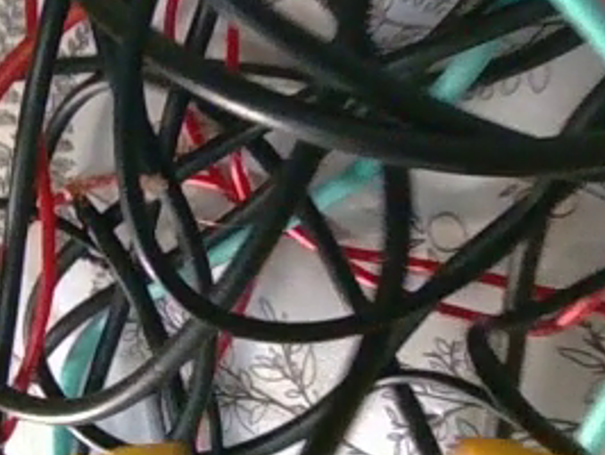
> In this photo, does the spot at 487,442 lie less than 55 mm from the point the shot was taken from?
No
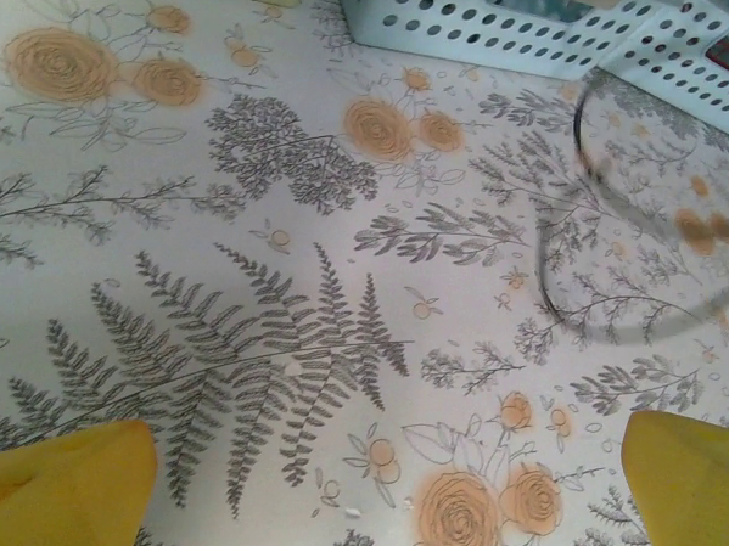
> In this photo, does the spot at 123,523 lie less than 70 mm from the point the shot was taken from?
No
